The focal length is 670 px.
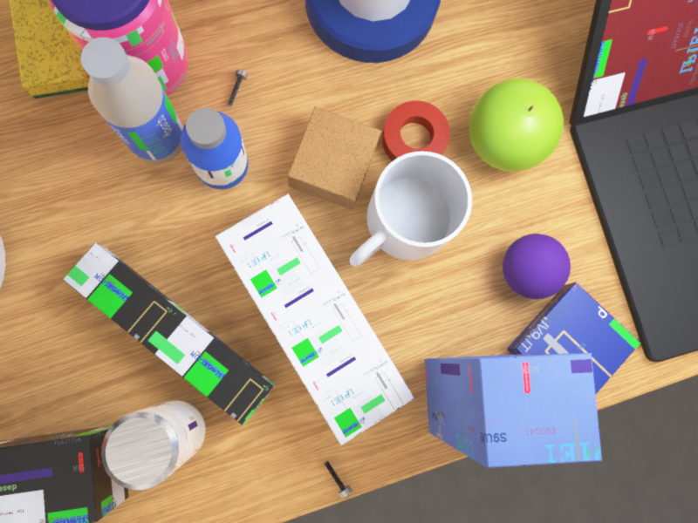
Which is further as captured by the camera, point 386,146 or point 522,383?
point 386,146

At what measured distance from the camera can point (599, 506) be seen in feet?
4.961

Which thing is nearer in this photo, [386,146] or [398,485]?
[386,146]

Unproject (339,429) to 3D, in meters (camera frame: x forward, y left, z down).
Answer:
(0.543, 0.007, 0.136)

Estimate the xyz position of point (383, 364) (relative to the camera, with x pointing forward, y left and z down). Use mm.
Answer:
(553, -28, 85)

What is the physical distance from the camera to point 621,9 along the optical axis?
555 millimetres

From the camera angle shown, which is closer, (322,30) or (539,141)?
(539,141)

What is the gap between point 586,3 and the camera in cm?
68.0

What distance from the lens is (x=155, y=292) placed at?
573 mm

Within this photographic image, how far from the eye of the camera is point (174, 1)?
65.3 cm

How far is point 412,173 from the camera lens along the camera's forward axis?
0.623 meters

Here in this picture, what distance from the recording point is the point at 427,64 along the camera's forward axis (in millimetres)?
660

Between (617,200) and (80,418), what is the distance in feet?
1.747

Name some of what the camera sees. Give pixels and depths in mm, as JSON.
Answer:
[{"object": "box", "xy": [515, 408], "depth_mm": 418}, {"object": "sponge", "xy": [45, 50], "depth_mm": 607}, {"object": "can", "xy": [152, 444], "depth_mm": 464}]

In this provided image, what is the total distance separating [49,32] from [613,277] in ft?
1.878

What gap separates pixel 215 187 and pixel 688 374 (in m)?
0.478

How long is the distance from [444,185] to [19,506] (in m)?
0.432

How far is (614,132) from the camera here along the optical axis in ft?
2.130
